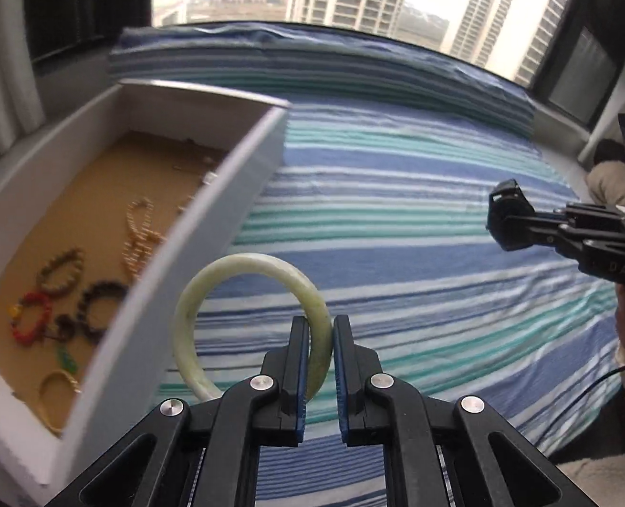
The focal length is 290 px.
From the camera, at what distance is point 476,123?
67.3 centimetres

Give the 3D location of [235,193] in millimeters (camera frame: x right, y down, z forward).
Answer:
(-77, -60, 284)

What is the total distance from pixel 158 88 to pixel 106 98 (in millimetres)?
94

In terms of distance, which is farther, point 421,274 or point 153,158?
point 153,158

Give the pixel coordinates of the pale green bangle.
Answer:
(244, 315)

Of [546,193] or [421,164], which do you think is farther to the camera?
[546,193]

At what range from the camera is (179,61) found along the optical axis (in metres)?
0.47

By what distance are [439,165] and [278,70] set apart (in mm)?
381

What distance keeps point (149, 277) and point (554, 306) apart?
20.63 inches

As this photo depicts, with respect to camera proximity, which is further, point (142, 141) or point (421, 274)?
point (142, 141)

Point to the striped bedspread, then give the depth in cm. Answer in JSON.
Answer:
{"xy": [416, 229], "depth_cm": 38.6}

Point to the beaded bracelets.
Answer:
(83,312)

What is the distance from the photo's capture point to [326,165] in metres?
0.43

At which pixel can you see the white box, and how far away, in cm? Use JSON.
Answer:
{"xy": [206, 238], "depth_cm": 25.5}

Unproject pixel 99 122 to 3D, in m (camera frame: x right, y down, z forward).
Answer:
(-0.337, -0.205, 0.342)

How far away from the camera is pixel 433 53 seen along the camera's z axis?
630mm

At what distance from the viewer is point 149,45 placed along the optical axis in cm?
43.4

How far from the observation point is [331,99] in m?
0.57

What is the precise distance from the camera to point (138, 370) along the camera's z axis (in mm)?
182

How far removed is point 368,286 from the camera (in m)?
0.32

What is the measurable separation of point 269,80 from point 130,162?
0.34 m
